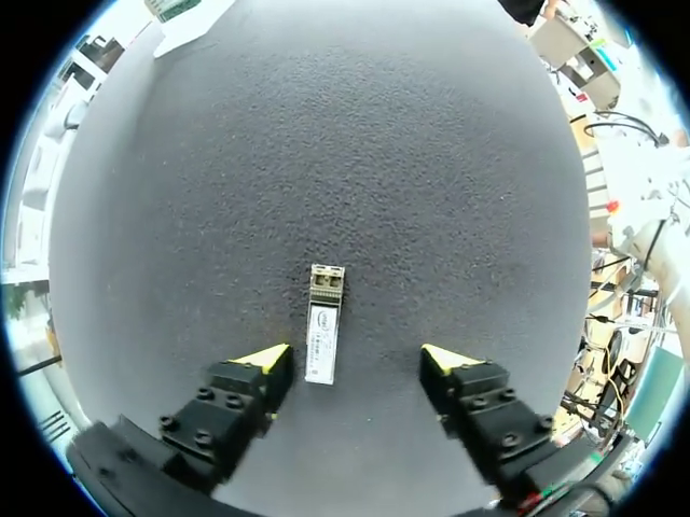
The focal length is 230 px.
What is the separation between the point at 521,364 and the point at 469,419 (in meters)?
0.092

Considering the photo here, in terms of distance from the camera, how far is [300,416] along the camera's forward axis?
0.098 m

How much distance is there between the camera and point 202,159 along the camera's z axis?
0.095 m

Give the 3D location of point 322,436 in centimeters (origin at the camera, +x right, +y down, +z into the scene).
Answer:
(-1.8, 9.7, 9.9)

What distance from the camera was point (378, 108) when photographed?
0.101m

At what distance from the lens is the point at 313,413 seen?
0.099m

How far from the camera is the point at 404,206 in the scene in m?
0.102

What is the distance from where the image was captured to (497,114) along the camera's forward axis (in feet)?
0.347

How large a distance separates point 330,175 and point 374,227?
3.2cm

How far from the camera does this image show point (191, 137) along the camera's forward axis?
0.310 ft

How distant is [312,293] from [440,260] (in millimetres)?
61

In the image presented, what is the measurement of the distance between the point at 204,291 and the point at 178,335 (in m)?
0.035

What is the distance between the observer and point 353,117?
3.95 inches

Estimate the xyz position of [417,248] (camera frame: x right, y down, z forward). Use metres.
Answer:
(0.029, -0.007, 0.102)

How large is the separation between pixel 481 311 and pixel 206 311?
142 mm

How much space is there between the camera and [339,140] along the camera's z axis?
10.0 cm

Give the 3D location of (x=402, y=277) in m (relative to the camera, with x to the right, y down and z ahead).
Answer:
(0.021, 0.006, 0.101)

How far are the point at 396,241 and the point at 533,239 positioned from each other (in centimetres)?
9.0
